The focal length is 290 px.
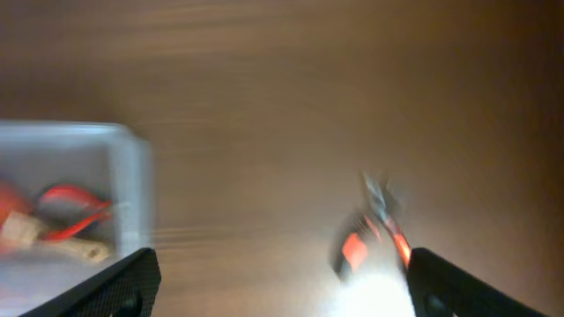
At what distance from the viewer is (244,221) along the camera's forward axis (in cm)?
39.8

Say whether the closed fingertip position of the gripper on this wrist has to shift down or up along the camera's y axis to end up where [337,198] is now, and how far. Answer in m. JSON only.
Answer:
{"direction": "down", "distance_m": 0.024}

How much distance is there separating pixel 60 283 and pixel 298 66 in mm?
434

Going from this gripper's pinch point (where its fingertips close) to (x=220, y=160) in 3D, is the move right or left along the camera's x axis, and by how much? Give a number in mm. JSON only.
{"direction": "left", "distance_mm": 81}

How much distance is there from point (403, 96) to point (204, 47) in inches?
11.70

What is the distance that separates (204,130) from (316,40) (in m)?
0.206

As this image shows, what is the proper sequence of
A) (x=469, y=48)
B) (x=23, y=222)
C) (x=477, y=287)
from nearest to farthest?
(x=477, y=287), (x=23, y=222), (x=469, y=48)

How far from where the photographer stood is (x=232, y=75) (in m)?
0.399

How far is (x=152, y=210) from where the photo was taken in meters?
0.386

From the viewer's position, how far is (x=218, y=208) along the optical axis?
0.394m

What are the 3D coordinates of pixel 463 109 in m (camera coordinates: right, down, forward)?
(0.281, -0.073, 0.434)

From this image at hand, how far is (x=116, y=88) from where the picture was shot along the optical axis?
384 millimetres

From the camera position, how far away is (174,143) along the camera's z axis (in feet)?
1.279

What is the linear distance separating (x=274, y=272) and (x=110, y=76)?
35.1 centimetres

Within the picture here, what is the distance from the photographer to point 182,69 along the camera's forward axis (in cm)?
39.3

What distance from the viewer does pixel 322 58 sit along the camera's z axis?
1.355 feet

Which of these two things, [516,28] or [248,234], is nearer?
[248,234]

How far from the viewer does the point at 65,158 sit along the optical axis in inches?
14.78

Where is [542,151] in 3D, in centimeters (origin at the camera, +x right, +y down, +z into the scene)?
(41.4, -0.9, 44.6)

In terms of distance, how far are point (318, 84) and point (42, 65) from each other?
37.2cm

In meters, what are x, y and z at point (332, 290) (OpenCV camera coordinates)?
(0.076, 0.191, 0.409)

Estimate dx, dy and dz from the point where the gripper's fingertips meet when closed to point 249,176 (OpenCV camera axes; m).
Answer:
(-0.041, -0.008, 0.305)

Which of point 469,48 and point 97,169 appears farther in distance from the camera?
point 469,48

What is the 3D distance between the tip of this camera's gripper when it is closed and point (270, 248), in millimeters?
320

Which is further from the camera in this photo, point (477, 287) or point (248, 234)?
point (248, 234)

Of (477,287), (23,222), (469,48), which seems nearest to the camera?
(477,287)

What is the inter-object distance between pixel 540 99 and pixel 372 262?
37.1 cm
